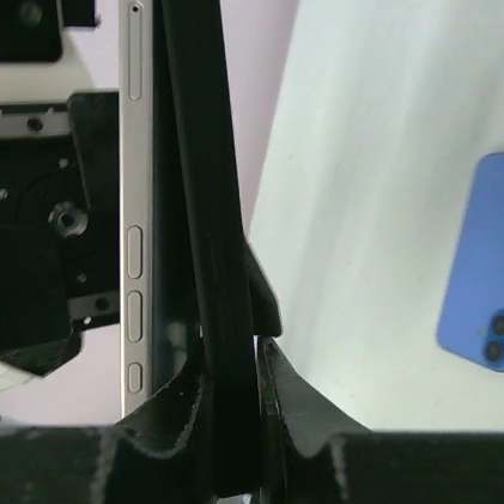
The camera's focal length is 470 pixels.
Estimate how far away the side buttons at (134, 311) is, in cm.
11.3
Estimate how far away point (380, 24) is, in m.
0.493
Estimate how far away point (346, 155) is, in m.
0.526
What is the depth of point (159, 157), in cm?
10.1
